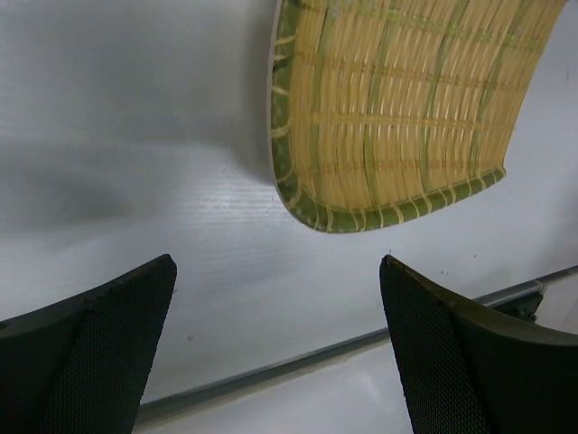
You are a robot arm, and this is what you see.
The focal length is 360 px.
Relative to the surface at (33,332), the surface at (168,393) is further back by 15.0cm.
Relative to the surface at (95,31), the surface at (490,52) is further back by 9.1cm.
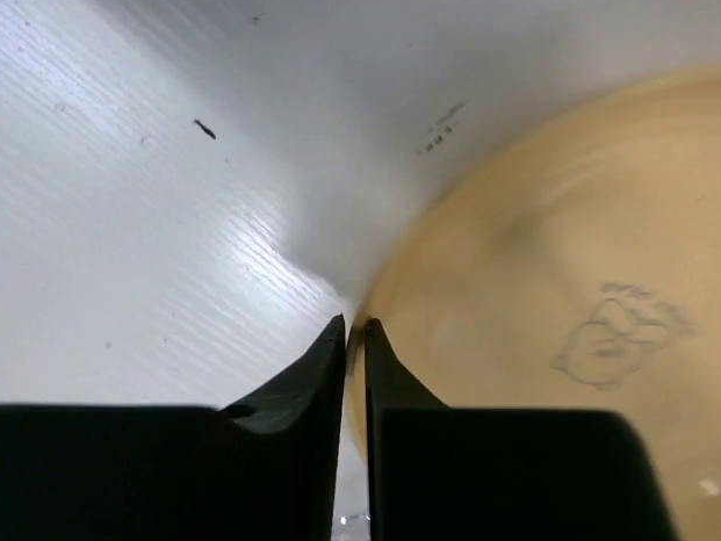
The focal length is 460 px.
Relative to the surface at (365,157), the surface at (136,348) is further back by 3.3cm.
